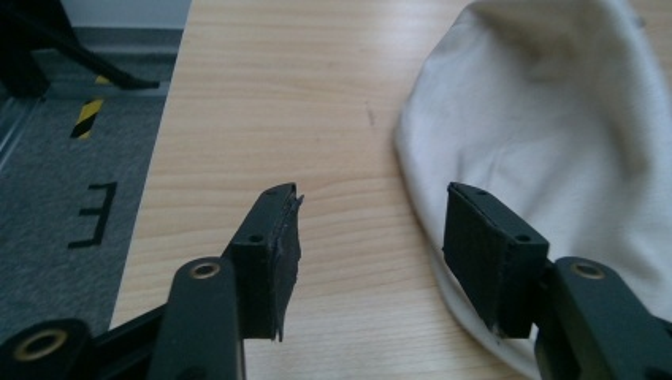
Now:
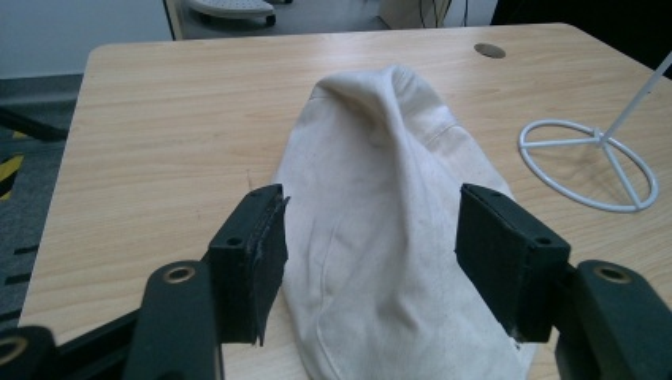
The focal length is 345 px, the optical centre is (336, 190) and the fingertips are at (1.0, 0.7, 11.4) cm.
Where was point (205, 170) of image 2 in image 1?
[321, 96]
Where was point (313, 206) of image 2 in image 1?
[455, 140]
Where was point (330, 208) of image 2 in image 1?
[480, 143]
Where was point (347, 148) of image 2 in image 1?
[499, 81]
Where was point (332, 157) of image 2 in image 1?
[479, 90]
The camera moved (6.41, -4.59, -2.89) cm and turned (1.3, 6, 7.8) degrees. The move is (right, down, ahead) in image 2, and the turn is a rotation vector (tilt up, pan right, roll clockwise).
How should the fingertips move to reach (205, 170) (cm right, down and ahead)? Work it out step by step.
Match in image 1: (321, 96)
Lens distortion: small
Without the rotation = (321, 96) rotated by (-1.3, -6, -7.8) degrees = (273, 109)
Parallax in x = 273 − 205 = 68 px
Pixels from centre = 273 − 336 = -63 px
Depth = (focal length × move right − pixels from centre × move ahead) / parallax = (345 × 6.41 − (-63) × (-2.89)) / 68 = (2211.45 − 182.07) / 68 = 2029.38 / 68 = 29.8 cm
Right of the camera = (x − centre x) × depth / focal length = (205 − 336) × 29.8 / 345 = -11.3 cm
Down from the camera = (y − centre y) × depth / focal length = (170 − 190) × 29.8 / 345 = -1.7 cm
From the fingertips = (right, down, depth) − fingertips = (-11.3, -1.7, 29.8) − (1.0, 0.7, 11.4) = (-12.3, -2.4, 18.4) cm
If I closed now, would that point be between the fingertips? no
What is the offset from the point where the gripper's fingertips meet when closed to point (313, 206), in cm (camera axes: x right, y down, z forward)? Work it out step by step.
Match in image 1: (455, 140)
Lens distortion: small
Without the rotation = (455, 140) rotated by (-1.3, -6, -7.8) degrees = (409, 137)
Parallax in x = 409 − 313 = 96 px
Pixels from centre = 409 − 336 = 73 px
Depth = (focal length × move right − pixels from centre × move ahead) / parallax = (345 × 6.41 − 73 × (-2.89)) / 96 = (2211.45 − (-210.97)) / 96 = 2422.42 / 96 = 25.2 cm
Right of the camera = (x − centre x) × depth / focal length = (313 − 336) × 25.2 / 345 = -1.7 cm
Down from the camera = (y − centre y) × depth / focal length = (206 − 190) × 25.2 / 345 = 1.2 cm
From the fingertips = (right, down, depth) − fingertips = (-1.7, 1.2, 25.2) − (1.0, 0.7, 11.4) = (-2.7, 0.5, 13.8) cm
If I closed now, would that point be between the fingertips? no
